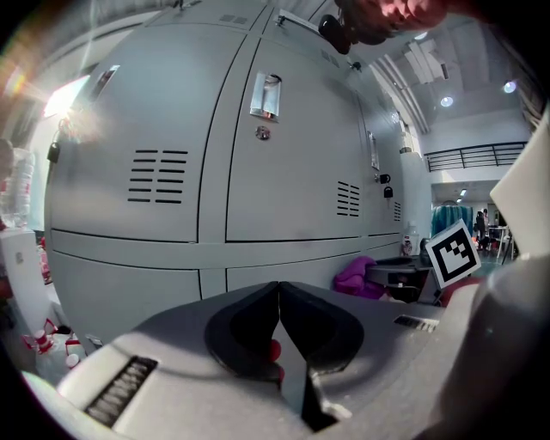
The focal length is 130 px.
Tell me the distance between the camera and the point at (171, 176).

11.0 cm

Note to self: check how much farther the point at (344, 277) is from the camera than the point at (274, 148).

4.5 cm

Figure out whether the point at (318, 109) or the point at (394, 220) is nearer the camera.

the point at (318, 109)

Compute the depth of the point at (352, 150) in camera coordinates.

22.2 cm

Measure the straight-line distance from the point at (318, 109) to the point at (344, 277).

30.0 cm

Find the distance between the point at (352, 150) and the point at (171, 176).

30.2 cm

Estimate the camera's range to the point at (290, 241).

17.1 cm

